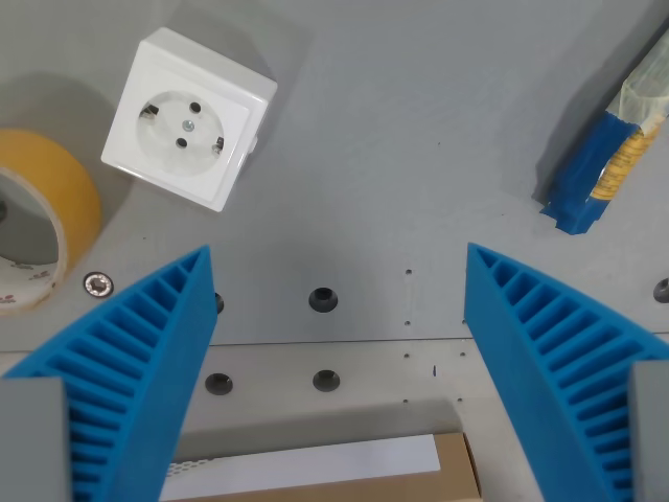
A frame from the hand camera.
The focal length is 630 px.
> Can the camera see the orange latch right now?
No
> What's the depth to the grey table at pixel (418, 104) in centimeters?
33.8 cm
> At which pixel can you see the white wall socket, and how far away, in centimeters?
(188, 115), 30.6 cm
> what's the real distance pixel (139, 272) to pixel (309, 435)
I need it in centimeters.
16.1 cm
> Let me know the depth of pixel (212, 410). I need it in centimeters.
42.6 cm
